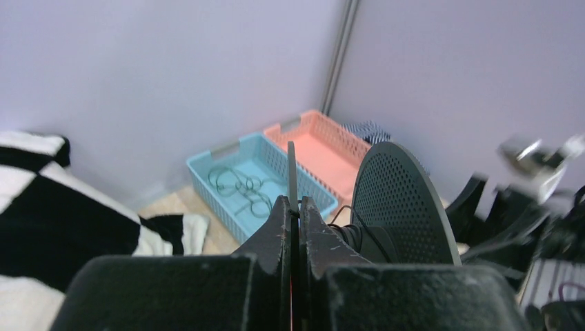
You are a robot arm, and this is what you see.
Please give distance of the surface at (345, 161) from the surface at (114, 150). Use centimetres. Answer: about 58.2 cm
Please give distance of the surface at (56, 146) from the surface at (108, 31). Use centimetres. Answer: about 19.6 cm
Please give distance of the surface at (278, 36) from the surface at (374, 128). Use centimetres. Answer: about 42.0 cm
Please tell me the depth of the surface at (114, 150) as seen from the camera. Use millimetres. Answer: about 578 mm
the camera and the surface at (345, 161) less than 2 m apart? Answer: yes
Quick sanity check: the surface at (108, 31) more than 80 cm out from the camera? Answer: no
